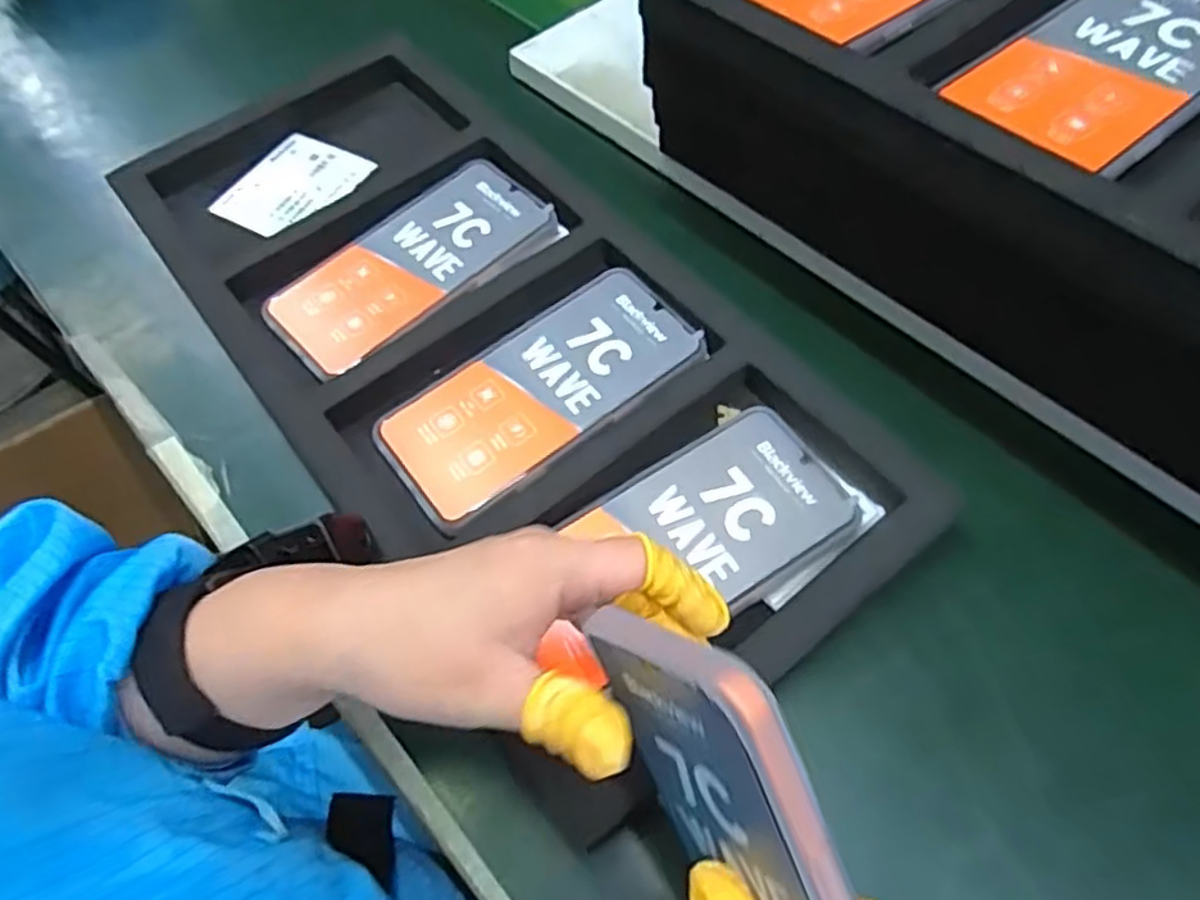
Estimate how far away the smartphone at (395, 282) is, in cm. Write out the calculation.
Edges: (285, 343), (529, 191)
Real size across the view ~ 16.7 cm
Size in the image = sqrt((529 - 285)**2 + (343 - 191)**2) = 287 px
Focal length ~ 780 px
Distance from the camera = focal length * real size / size in the image = 780 * 16.7 / 287 = 45.4 cm
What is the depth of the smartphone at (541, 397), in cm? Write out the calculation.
Edges: (404, 482), (668, 307)
Real size across the view ~ 16.3 cm
Size in the image = sqrt((668 - 404)**2 + (482 - 307)**2) = 317 px
Distance from the camera = focal length * real size / size in the image = 780 * 16.3 / 317 = 40.1 cm
